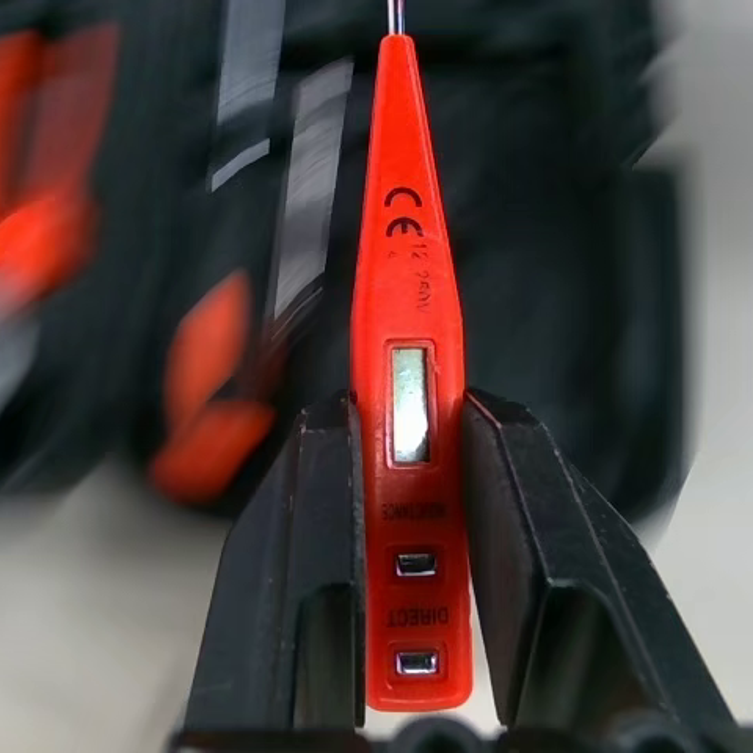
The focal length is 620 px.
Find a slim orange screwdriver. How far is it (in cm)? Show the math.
Pixel: (396, 297)
Opposite edges: (349, 357), (464, 354)
Size in pixels = √((464 - 349)² + (357 - 354)²) = 115 px
True size ≈ 1.7 cm
Depth = focal length × true size / size in pixels = 620 × 1.7 / 115 = 9.2 cm
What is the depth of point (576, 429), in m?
0.149
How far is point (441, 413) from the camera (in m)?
0.091
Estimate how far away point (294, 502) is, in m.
0.067
